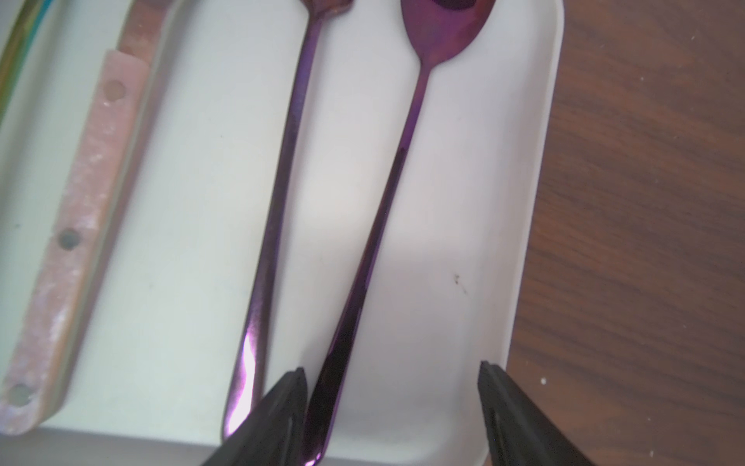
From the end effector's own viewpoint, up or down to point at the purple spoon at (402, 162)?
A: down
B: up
B: up
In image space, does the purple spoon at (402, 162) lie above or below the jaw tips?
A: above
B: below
A: above
